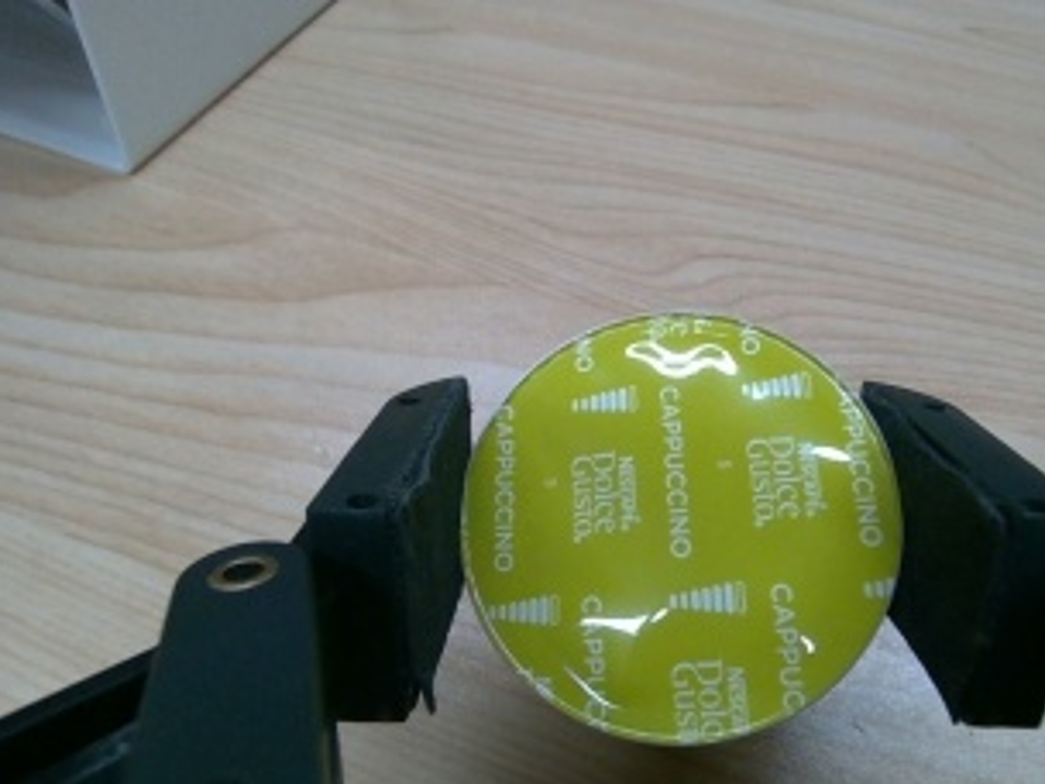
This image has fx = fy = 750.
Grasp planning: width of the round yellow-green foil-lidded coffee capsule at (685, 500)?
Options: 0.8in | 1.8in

1.8in

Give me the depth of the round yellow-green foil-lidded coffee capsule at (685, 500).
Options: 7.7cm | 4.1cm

7.7cm

